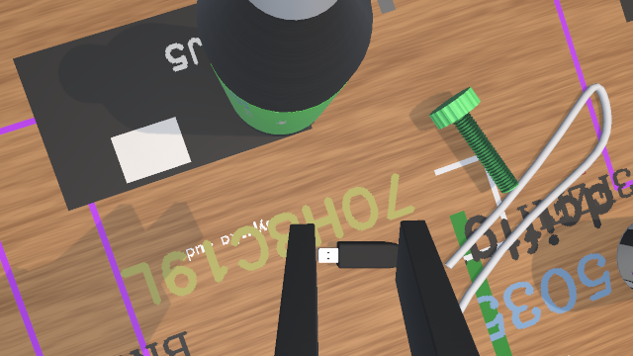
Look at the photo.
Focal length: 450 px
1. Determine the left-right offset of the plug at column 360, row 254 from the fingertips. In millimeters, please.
16 millimeters to the right.
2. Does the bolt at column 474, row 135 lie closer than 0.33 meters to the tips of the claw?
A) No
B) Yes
B
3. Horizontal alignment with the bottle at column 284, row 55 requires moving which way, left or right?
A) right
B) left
B
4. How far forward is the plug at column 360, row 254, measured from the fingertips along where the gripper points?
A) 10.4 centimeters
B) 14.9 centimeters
A
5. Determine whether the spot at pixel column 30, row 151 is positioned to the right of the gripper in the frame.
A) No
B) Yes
A
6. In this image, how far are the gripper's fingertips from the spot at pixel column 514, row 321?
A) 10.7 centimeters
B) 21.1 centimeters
B
